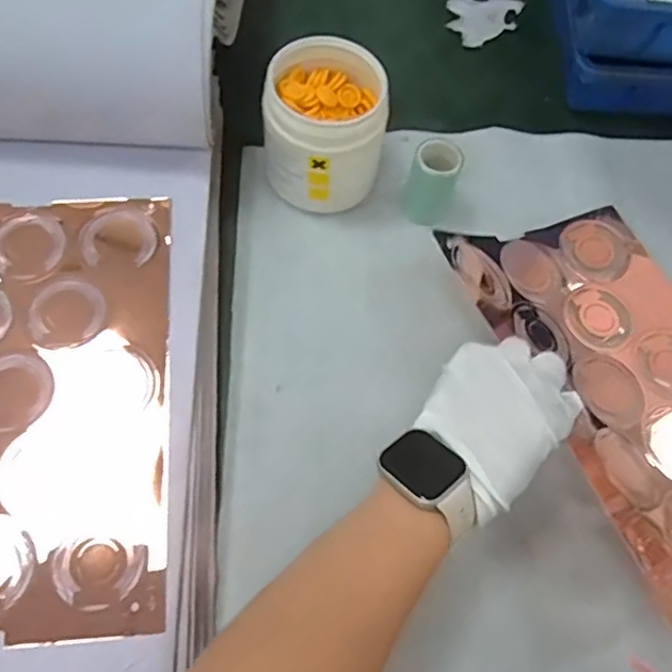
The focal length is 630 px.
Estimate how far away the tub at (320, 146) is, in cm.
50.7
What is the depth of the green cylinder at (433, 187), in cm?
51.7
